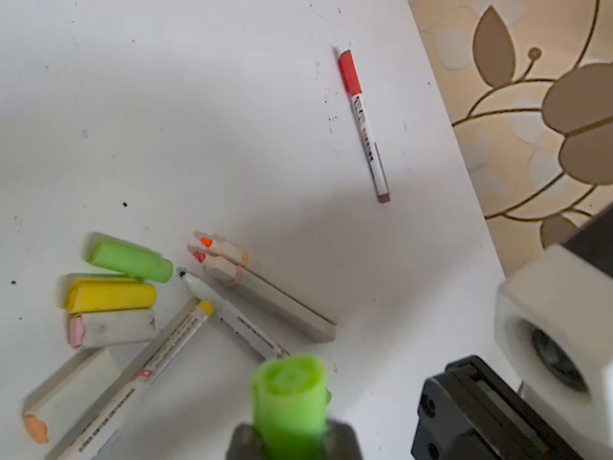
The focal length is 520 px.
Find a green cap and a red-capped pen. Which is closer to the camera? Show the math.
Green cap: pixel (288, 384), depth ≈ 8.5 cm
Red-capped pen: pixel (344, 60), depth ≈ 49.8 cm
Depths: 8.5 < 49.8
Answer: green cap
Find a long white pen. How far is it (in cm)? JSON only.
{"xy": [72, 458], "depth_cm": 19.7}
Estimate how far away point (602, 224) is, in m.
0.131
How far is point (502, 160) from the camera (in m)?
0.762
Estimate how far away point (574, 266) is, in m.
0.125
